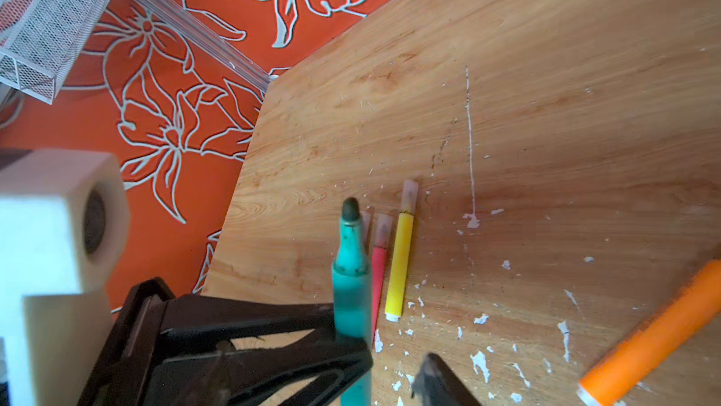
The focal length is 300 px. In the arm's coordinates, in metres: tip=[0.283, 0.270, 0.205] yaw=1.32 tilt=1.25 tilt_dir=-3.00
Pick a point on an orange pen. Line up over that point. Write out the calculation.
Orange pen: pixel (621, 373)
Going straight down, the gripper lands at: (534, 394)
Gap right in the image: about 0.050 m
Gap up in the image: about 0.007 m
Image right, in the arm's axes = (cos(yaw), sin(yaw)) = (cos(1.32), sin(1.32)) = (0.248, 0.969)
Image up, in the arm's axes = (-sin(yaw), cos(yaw)) = (-0.969, 0.248)
Move = gap right * image right + gap up * image up = 0.050 * (0.248, 0.969) + 0.007 * (-0.969, 0.248) = (0.006, 0.050) m
Target = tip + move = (0.283, 0.270) + (0.006, 0.050) = (0.289, 0.320) m
Distance to move = sqrt(0.006^2 + 0.050^2) = 0.050 m
Lined up before the move (within 0.02 m)? 0.050 >= 0.02, so no
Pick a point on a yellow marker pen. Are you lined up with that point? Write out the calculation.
Yellow marker pen: pixel (411, 188)
Going straight down, the gripper lands at: (534, 394)
Gap right in the image: about -0.050 m
Gap up in the image: about 0.177 m
Image right, in the arm's axes = (cos(yaw), sin(yaw)) = (cos(1.32), sin(1.32)) = (0.248, 0.969)
Image up, in the arm's axes = (-sin(yaw), cos(yaw)) = (-0.969, 0.248)
Move = gap right * image right + gap up * image up = -0.050 * (0.248, 0.969) + 0.177 * (-0.969, 0.248) = (-0.184, -0.005) m
Target = tip + move = (0.283, 0.270) + (-0.184, -0.005) = (0.099, 0.265) m
Distance to move = sqrt((-0.184)^2 + (-0.005)^2) = 0.184 m
Lined up (within 0.02 m)? 0.184 >= 0.02, so no
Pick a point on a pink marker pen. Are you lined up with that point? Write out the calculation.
Pink marker pen: pixel (381, 220)
Going straight down, the gripper lands at: (534, 394)
Gap right in the image: about -0.092 m
Gap up in the image: about 0.158 m
Image right, in the arm's axes = (cos(yaw), sin(yaw)) = (cos(1.32), sin(1.32)) = (0.248, 0.969)
Image up, in the arm's axes = (-sin(yaw), cos(yaw)) = (-0.969, 0.248)
Move = gap right * image right + gap up * image up = -0.092 * (0.248, 0.969) + 0.158 * (-0.969, 0.248) = (-0.176, -0.050) m
Target = tip + move = (0.283, 0.270) + (-0.176, -0.050) = (0.107, 0.220) m
Distance to move = sqrt((-0.176)^2 + (-0.050)^2) = 0.183 m
Lined up (within 0.02 m)? 0.183 >= 0.02, so no
